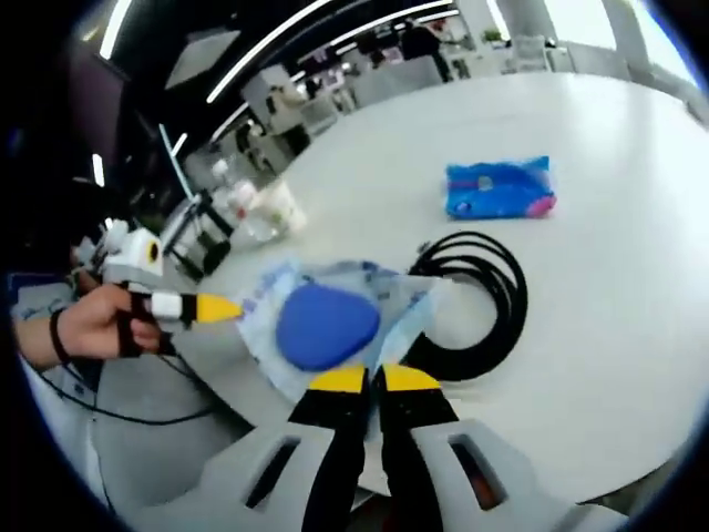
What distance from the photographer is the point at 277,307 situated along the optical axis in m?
0.220

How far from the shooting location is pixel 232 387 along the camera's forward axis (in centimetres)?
22.1

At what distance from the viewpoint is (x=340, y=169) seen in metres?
0.492

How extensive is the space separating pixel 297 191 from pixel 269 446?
54.5 centimetres

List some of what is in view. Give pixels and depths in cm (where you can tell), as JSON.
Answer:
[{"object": "black coiled cable", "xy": [479, 305]}, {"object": "blue tissue pack", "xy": [499, 188], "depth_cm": 22.4}]

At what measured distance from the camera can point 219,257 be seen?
48.1cm

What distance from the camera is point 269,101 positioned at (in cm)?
254.7

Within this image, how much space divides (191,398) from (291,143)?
11.164ft

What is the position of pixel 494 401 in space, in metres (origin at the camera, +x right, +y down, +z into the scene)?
(0.084, 0.093, 0.116)

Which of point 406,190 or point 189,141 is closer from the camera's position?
point 406,190

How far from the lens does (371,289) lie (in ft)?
0.611

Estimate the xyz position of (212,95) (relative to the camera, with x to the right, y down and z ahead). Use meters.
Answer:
(-2.932, -3.120, 2.923)

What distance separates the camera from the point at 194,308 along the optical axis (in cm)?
17.8

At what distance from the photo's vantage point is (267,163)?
3.769 meters

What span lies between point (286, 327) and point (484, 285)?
0.173m

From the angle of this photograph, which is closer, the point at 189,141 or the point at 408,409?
the point at 408,409

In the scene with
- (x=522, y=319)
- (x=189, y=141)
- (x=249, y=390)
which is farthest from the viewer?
(x=189, y=141)

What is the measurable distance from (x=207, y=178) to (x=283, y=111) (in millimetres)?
2328
